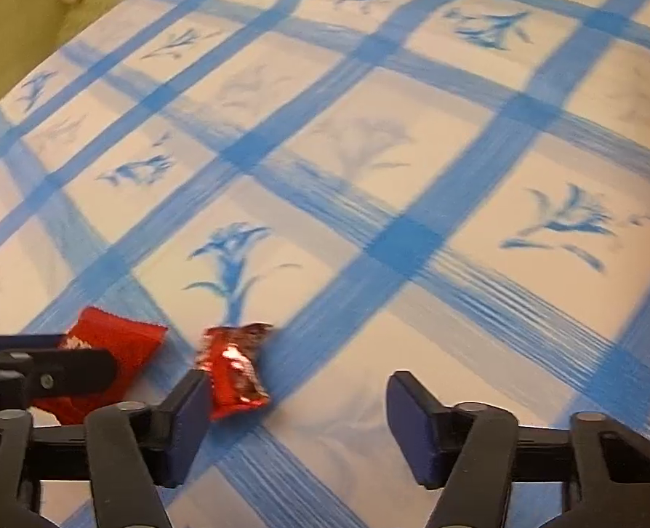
What depth does the camera see point (336, 243) at, in centimetres?
about 25.8 cm
So how far is point (347, 304) from point (191, 41), in centimetres?
about 30.4 cm
Point (387, 122) is it farther from camera than point (347, 304)? Write 1 for yes and 0 for no.
1
Check if point (67, 368) is closer to camera than point (191, 41). Write 1 for yes and 0 for no.
1
Where along the depth axis is point (266, 490), counting from the camera, in centimetres?
about 19.5 cm
What's the distance to point (166, 368) from the camera position, in centimetres?
about 24.1 cm
Give the 3D distance separating point (387, 122) and point (166, 368). Measure in centimetres.
about 17.7 cm
